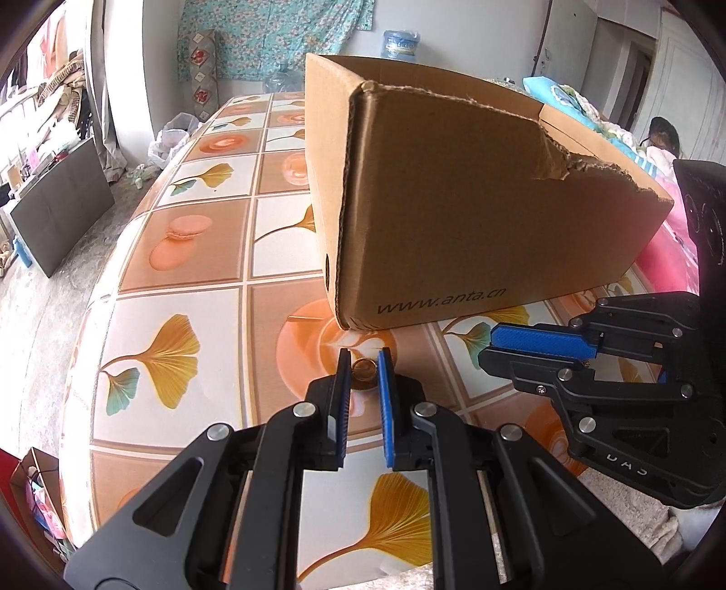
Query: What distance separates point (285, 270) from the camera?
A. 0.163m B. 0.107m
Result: A
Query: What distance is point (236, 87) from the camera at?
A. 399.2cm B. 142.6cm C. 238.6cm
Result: B
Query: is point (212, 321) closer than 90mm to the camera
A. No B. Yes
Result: A
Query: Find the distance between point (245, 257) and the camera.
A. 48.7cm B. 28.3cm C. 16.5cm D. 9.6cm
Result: C
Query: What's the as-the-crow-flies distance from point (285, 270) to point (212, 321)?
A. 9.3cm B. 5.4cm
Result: B
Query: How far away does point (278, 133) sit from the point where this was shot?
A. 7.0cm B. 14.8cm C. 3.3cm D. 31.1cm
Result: D
